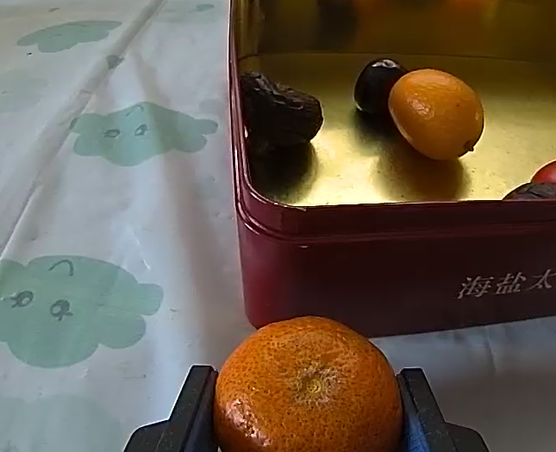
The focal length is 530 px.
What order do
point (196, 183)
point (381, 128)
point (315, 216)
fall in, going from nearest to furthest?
point (315, 216), point (196, 183), point (381, 128)

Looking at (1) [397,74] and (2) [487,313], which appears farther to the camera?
(1) [397,74]

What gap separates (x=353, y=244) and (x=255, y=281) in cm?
3.1

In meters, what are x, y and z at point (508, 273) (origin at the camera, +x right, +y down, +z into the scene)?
(0.064, 0.013, 0.137)

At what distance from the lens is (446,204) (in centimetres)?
11.8

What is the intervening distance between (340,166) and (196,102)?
0.08 meters

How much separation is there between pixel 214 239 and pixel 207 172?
0.122 ft

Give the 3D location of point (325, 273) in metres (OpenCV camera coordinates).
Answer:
(0.012, 0.012, 0.131)

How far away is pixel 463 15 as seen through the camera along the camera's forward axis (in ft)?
0.86

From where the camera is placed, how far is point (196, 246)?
0.18 meters

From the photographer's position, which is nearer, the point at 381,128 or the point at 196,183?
the point at 196,183

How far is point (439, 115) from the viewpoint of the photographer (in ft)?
0.63

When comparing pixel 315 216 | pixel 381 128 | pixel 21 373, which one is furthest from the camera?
pixel 381 128

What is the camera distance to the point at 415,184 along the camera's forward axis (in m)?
0.20

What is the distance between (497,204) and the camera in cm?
12.0

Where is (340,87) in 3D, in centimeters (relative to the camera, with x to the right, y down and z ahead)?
(3.0, -6.8, 25.3)

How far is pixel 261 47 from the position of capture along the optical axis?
267 mm

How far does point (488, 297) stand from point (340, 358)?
64mm

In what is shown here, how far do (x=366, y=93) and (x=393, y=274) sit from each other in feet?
0.38

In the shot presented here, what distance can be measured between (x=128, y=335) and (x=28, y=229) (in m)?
0.07

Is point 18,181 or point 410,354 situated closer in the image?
point 410,354

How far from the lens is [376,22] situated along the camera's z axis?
0.26 metres

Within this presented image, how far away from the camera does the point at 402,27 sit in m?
0.27
